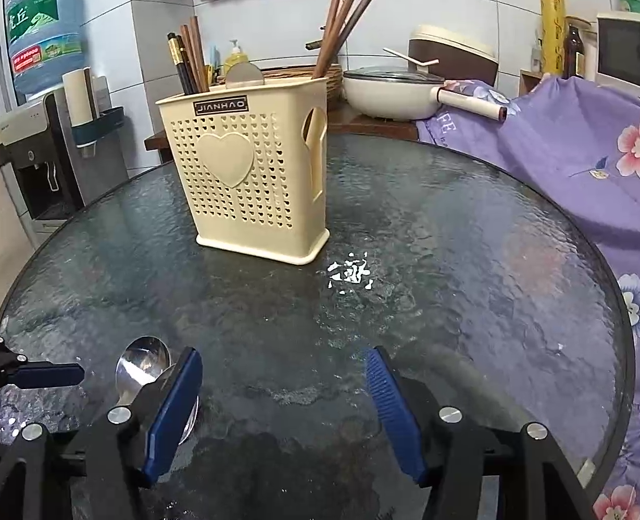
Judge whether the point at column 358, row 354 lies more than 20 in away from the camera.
Nope
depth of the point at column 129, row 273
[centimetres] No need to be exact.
29 cm
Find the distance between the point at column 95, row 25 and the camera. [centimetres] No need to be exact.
65 cm
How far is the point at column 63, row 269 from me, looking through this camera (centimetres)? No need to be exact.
30 cm
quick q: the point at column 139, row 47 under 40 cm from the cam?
Nope
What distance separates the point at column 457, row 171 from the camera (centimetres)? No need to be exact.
49 cm
